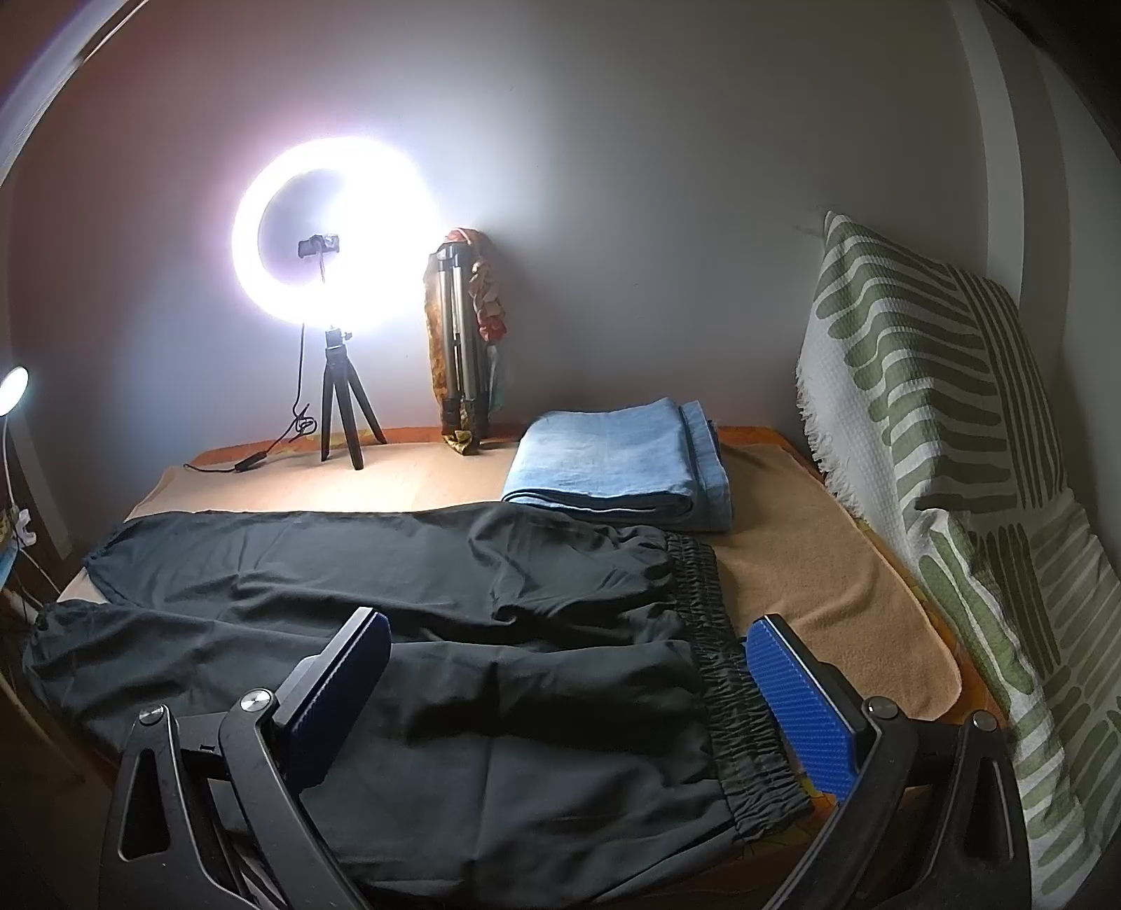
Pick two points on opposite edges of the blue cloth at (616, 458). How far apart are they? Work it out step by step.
Real span ≈ 26.8 cm
Edges: (518, 448), (723, 469)
Span in pixels = √((723 - 518)² + (469 - 448)²) = 206 px
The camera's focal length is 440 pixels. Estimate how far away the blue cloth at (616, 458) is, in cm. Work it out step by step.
Distance = focal length · real span / span in pixels = 440 · 26.8 / 206 = 57.2 cm
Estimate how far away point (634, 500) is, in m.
0.468
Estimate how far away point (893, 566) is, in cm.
43.1
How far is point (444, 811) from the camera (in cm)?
21.6
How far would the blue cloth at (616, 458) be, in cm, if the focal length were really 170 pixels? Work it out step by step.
Distance = focal length · real span / span in pixels = 170 · 26.8 / 206 = 22.1 cm
